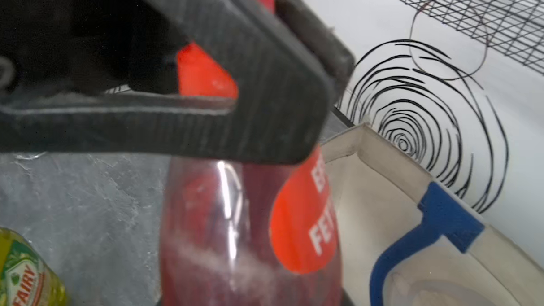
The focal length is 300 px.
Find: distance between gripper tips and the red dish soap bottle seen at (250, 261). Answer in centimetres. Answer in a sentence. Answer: The gap between the jaw tips and the red dish soap bottle seen at (250, 261) is about 4.2 cm.
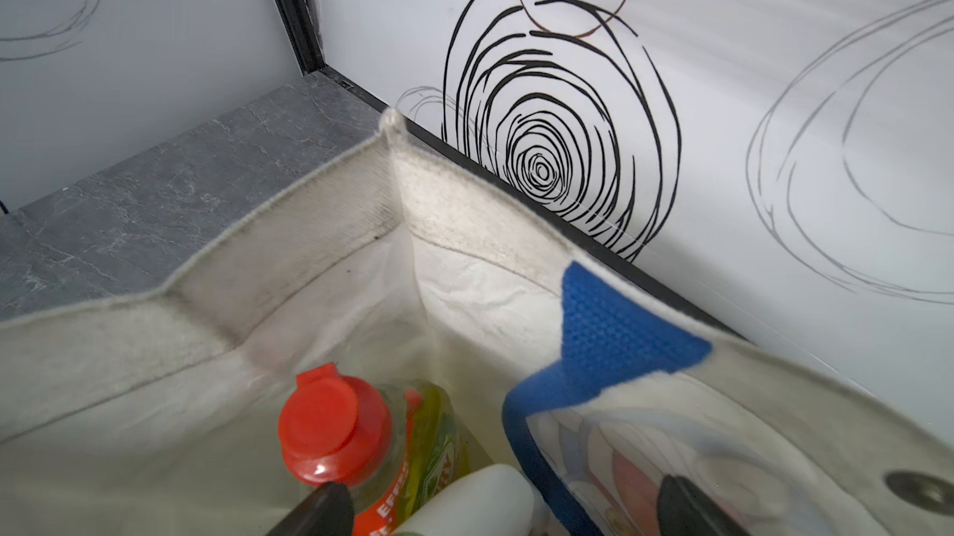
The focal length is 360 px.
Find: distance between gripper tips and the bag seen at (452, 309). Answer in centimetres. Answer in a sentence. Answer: The gap between the jaw tips and the bag seen at (452, 309) is about 7.0 cm.
